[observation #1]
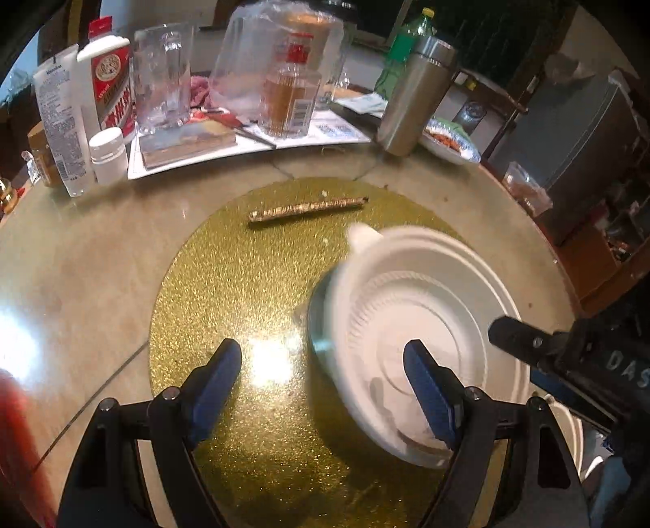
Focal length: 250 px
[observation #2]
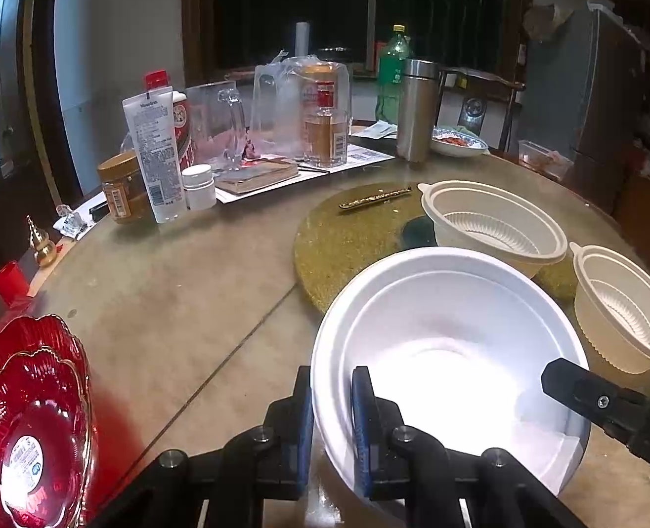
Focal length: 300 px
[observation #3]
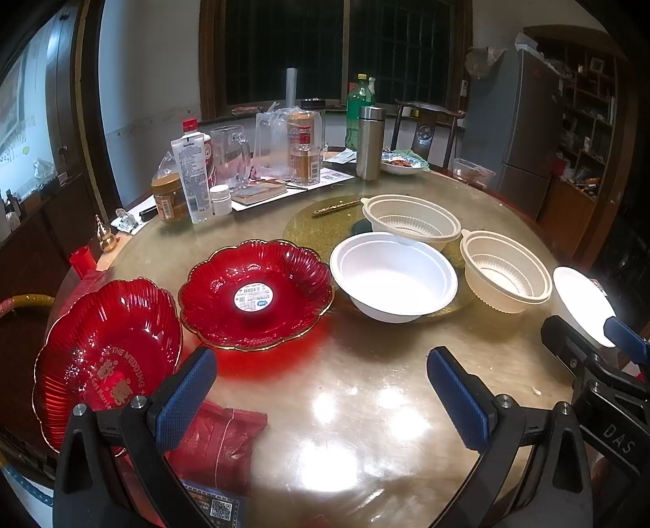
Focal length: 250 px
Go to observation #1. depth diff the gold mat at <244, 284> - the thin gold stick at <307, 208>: -4.3 cm.
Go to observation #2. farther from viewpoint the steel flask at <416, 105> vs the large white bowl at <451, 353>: The steel flask.
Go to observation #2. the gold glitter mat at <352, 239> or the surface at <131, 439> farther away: The gold glitter mat at <352, 239>.
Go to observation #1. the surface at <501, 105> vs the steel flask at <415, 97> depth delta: 54.0 cm.
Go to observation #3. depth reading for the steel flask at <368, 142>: 53.7 cm.
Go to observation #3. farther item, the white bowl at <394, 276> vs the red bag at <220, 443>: The white bowl.
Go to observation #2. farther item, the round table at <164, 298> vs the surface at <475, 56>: The surface at <475, 56>.
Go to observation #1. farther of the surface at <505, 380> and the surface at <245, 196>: The surface at <245, 196>.
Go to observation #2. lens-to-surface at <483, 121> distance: 125.4 cm.
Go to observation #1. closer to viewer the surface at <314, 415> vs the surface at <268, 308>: The surface at <314, 415>.
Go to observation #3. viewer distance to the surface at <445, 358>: 9.3 cm.
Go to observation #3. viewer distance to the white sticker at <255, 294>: 27.3 cm.
